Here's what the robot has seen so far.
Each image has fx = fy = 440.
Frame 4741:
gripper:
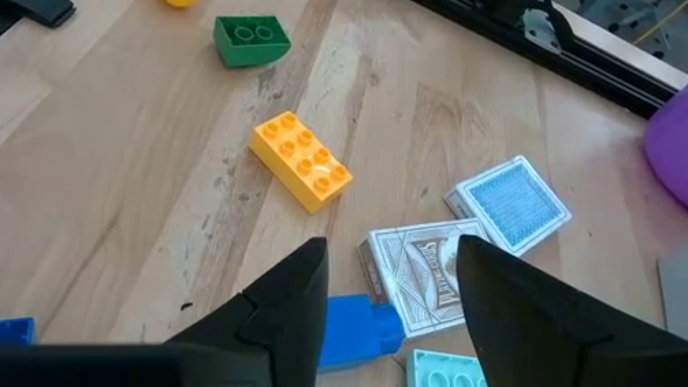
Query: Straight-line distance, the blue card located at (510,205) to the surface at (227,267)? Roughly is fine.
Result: Estimated: 209mm.
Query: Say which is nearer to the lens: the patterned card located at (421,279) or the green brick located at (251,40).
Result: The patterned card is closest.
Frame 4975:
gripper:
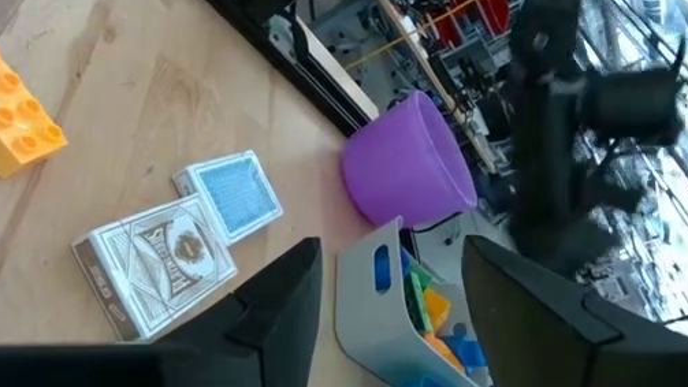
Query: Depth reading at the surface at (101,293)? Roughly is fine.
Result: Estimated at 241mm.
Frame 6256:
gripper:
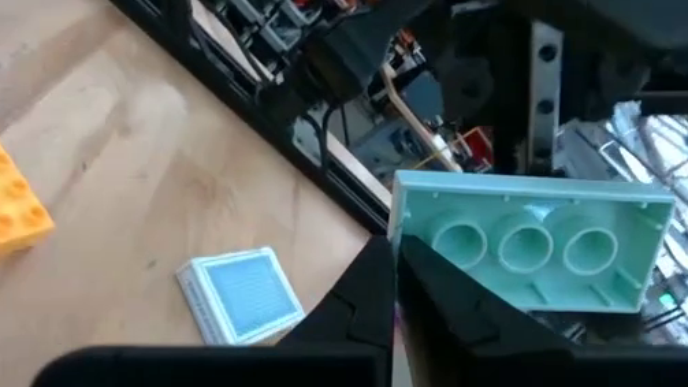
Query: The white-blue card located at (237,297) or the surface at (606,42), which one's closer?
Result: the surface at (606,42)
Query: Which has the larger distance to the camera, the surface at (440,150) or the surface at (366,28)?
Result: That's the surface at (440,150).
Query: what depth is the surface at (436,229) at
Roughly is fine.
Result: 99mm from the camera.
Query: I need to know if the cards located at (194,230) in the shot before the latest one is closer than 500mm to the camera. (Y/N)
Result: Y
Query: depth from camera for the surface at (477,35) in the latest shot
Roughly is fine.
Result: 161mm from the camera.
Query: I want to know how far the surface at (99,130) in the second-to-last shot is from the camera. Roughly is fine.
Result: The camera is 288mm from the surface at (99,130) in the second-to-last shot.
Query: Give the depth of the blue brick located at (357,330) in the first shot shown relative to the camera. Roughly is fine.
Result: 222mm.
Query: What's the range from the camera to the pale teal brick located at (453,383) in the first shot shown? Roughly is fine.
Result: That's 246mm.
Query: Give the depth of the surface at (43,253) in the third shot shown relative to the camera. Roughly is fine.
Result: Depth: 231mm.
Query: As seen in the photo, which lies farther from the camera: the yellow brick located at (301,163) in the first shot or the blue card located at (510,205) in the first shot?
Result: The farther one is the blue card.
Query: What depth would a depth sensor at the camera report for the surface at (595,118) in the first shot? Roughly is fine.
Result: It's 488mm away.
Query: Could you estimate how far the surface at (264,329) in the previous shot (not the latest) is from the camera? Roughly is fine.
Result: 63mm or so.
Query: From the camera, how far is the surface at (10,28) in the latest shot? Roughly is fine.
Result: Close to 297mm.
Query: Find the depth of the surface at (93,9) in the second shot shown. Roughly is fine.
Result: Depth: 325mm.
